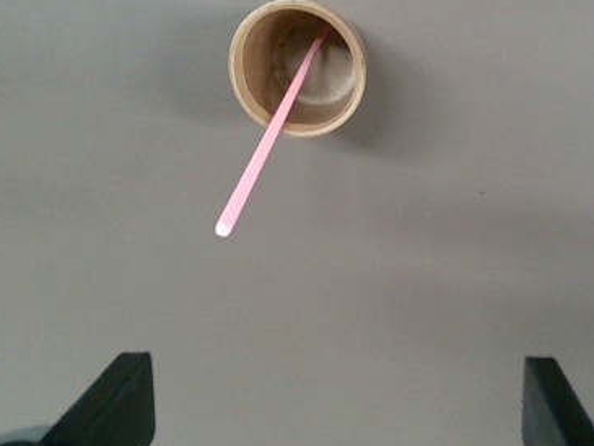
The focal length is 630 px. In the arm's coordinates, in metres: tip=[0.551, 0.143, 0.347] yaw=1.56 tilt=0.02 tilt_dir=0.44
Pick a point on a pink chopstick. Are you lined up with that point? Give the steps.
Pink chopstick: at (243, 189)
Where the gripper would land: (364, 157)
Error right in the picture ≈ -0.060 m
Error up in the picture ≈ 0.012 m (as if seen from straight overhead; perspective puts the point's pixel below the landing spot)
Picture right, in the arm's axes = (cos(yaw), sin(yaw)) = (cos(1.56), sin(1.56)) = (0.011, 1.000)
Picture up, in the arm's axes = (-sin(yaw), cos(yaw)) = (-1.000, 0.011)
Move = error right × picture right + error up × picture up = -0.060 × (0.011, 1.000) + 0.012 × (-1.000, 0.011) = (-0.013, -0.060) m
Goal = tip + move = (0.551, 0.143) + (-0.013, -0.060) = (0.538, 0.083) m
Distance to move = √((-0.013)² + (-0.060)²) = 0.061 m
Lined up (within 0.02 m)? 0.061 ≥ 0.02, so no
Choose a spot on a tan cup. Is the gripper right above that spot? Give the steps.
Tan cup: at (329, 87)
Where the gripper would land: (364, 157)
Error right in the picture ≈ -0.026 m
Error up in the picture ≈ 0.058 m
Picture right, in the arm's axes = (cos(yaw), sin(yaw)) = (cos(1.56), sin(1.56)) = (0.011, 1.000)
Picture up, in the arm's axes = (-sin(yaw), cos(yaw)) = (-1.000, 0.011)
Move = error right × picture right + error up × picture up = -0.026 × (0.011, 1.000) + 0.058 × (-1.000, 0.011) = (-0.058, -0.025) m
Goal = tip + move = (0.551, 0.143) + (-0.058, -0.025) = (0.493, 0.118) m
Distance to move = √((-0.058)² + (-0.025)²) = 0.063 m
Lined up (within 0.02 m)? 0.063 ≥ 0.02, so no
